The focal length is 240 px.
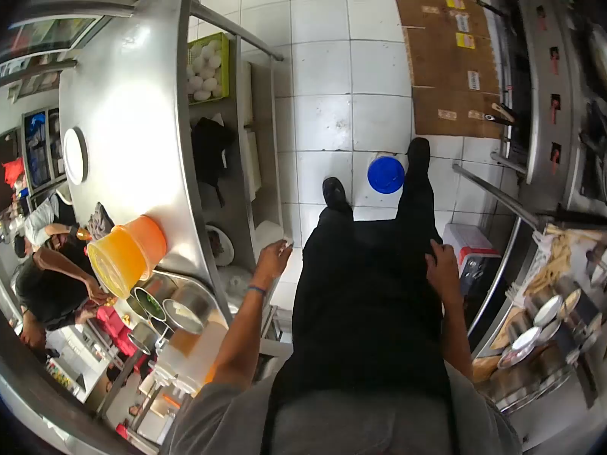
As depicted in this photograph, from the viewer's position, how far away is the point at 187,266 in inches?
20.47

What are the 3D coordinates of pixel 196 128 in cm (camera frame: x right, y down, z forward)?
(-36.7, -33.4, 68.6)

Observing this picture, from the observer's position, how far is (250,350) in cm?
41.8

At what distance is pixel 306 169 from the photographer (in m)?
1.209

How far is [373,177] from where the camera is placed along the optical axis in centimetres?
94.5

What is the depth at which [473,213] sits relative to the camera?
1056 mm

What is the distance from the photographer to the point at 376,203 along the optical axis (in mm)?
1198

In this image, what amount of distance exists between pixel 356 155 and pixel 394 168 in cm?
25.7

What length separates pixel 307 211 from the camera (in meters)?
1.314

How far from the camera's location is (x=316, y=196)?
4.116 ft

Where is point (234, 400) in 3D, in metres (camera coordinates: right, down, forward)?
(-0.085, 0.210, 0.216)

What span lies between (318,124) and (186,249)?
885 mm

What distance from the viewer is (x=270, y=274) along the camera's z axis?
53.9 cm

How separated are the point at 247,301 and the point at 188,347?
0.250 meters

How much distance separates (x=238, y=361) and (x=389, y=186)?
0.858 meters

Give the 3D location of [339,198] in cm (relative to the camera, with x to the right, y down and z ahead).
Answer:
(18.7, -15.0, 119.8)

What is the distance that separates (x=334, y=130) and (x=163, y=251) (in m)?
0.937

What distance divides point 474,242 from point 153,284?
1.289 metres
